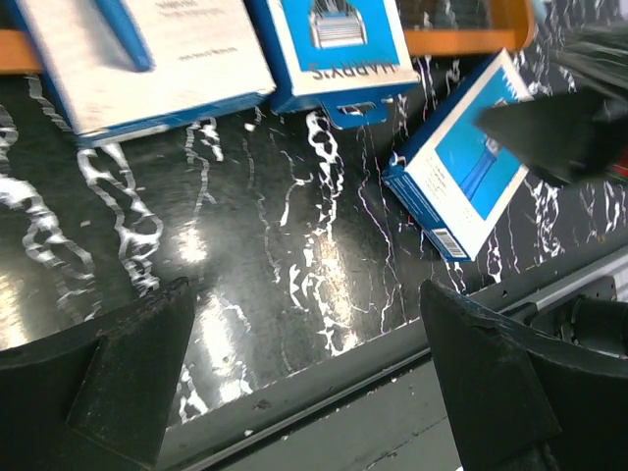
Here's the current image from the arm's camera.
Operator: The point at <317, 331> and the point at <453, 34>: which is further from the camera?
Robot: The point at <453, 34>.
Operator: At what distance from the camera does the point at <180, 404> appear? Roughly is fine.
Robot: About 26 cm.
Operator: Depth estimate for the point at <477, 370>, please. Roughly is fine.
Robot: About 10 cm.
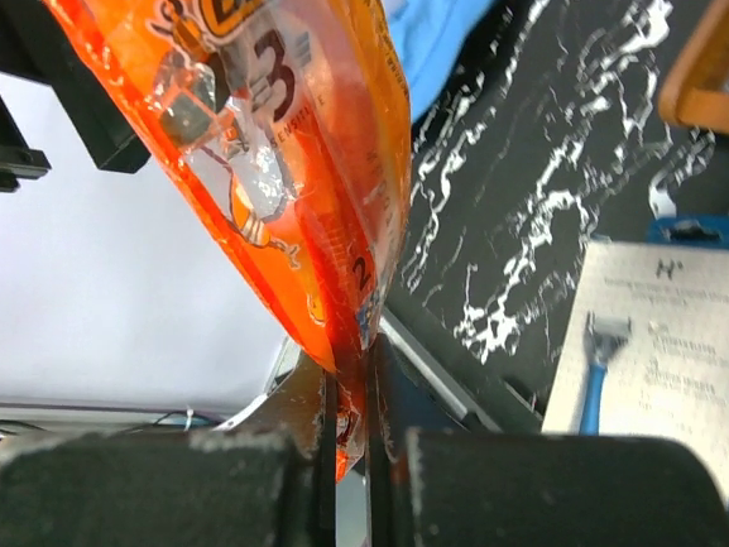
Operator: The point at <476, 130> and the point at <713, 365>: which is further from the camera?
Robot: The point at <476, 130>.
Operator: At what distance from the camera does the point at <588, 330> appear? Roughly is fine.
Robot: About 32 cm.
Operator: Depth estimate for the point at <540, 240>, please. Roughly is fine.
Robot: About 41 cm.
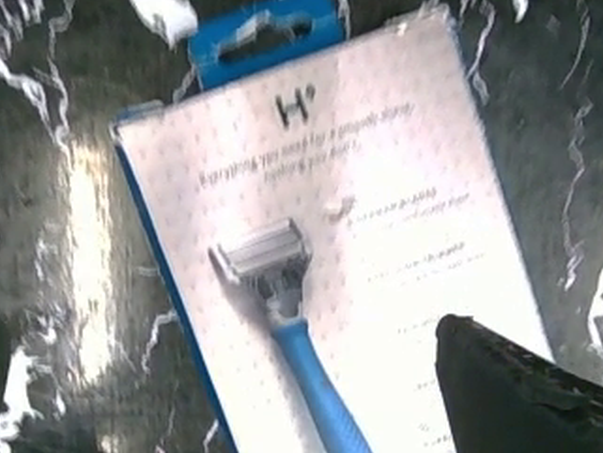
Operator: At what distance from the camera does the point at <598, 380> appear? Roughly is fine.
Robot: About 29 cm.
Operator: Depth estimate for the point at <470, 156>, please. Roughly is fine.
Robot: About 24 cm.
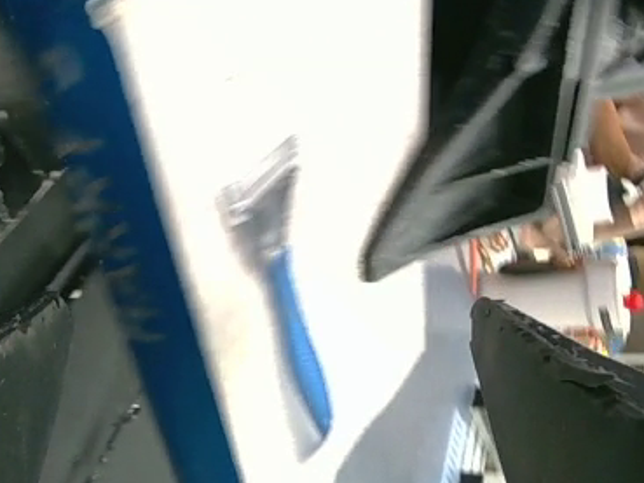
Operator: At what distance from the camera does the point at <372, 229> appear? Roughly is fine.
Robot: About 22 cm.
Operator: Depth estimate for the point at <376, 300>, please. Roughly is fine.
Robot: About 24 cm.
